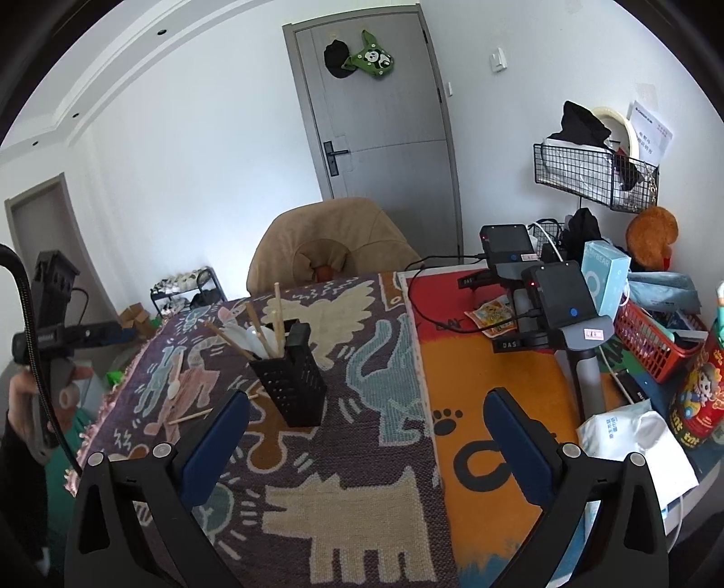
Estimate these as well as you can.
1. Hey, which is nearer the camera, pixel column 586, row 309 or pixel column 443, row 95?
That would be pixel column 586, row 309.
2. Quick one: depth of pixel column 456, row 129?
It's 130.4 cm away.
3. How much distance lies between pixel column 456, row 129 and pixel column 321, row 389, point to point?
Best guess: 160.2 cm.
